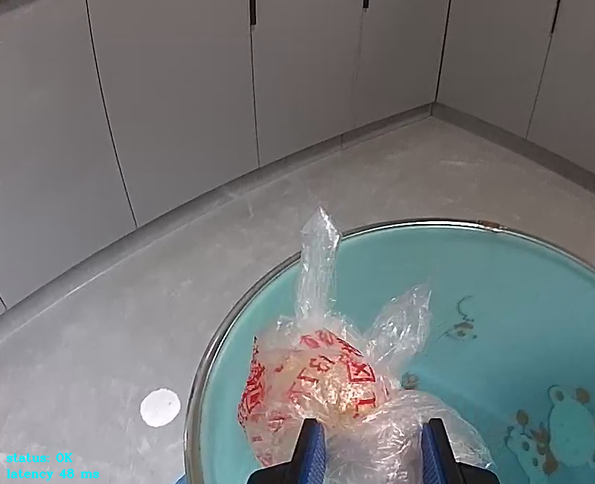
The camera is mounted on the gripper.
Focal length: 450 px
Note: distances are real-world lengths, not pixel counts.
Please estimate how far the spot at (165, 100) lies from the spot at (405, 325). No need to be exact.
Around 99 cm.

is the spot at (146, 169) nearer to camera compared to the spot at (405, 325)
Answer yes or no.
No.

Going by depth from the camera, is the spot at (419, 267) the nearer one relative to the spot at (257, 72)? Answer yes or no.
Yes.

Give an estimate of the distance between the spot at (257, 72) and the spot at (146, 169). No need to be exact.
Around 37 cm.

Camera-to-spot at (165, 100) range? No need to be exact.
Around 100 cm.

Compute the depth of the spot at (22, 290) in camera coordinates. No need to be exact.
Around 95 cm.

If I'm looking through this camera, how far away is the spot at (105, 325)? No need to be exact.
Around 99 cm.

